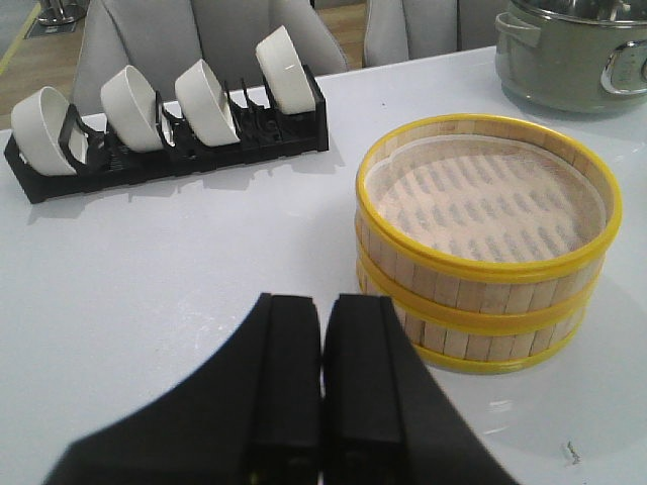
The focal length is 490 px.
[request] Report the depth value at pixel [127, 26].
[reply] 34.1 inches
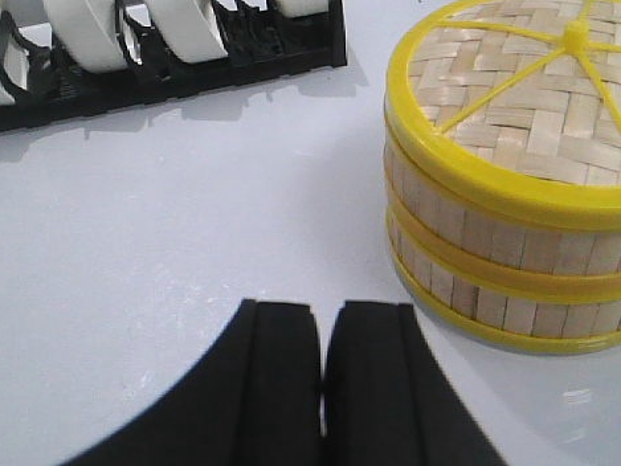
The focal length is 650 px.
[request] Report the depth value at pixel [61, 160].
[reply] 24.3 inches
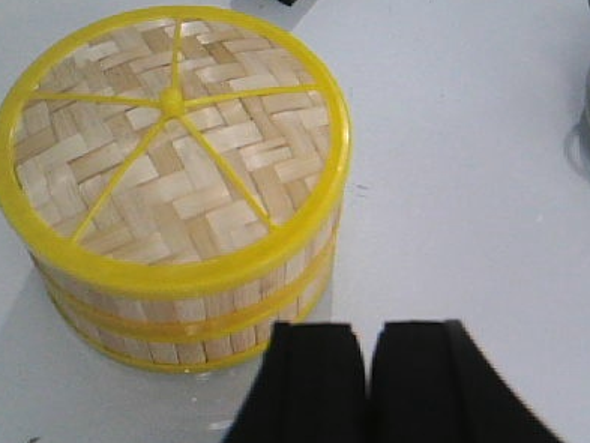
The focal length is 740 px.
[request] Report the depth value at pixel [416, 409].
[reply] 3.8 inches
